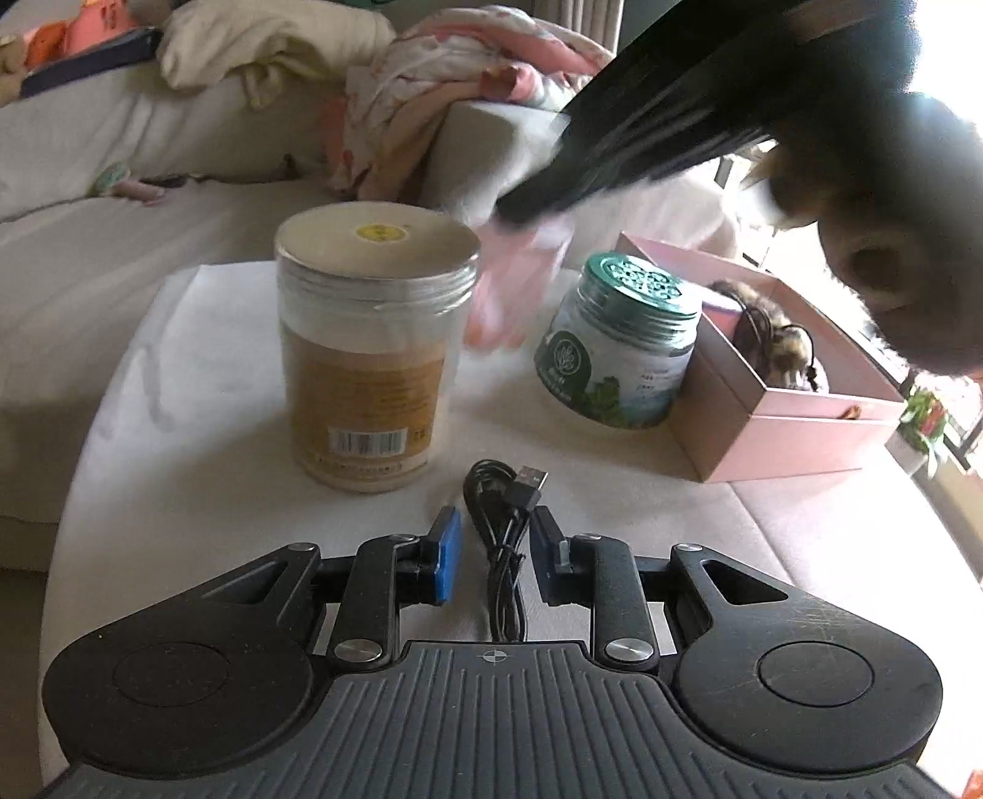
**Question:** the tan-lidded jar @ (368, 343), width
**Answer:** 65 millimeters

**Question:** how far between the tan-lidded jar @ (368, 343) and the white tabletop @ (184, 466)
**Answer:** 117 millimeters

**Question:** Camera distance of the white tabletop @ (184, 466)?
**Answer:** 174 millimeters

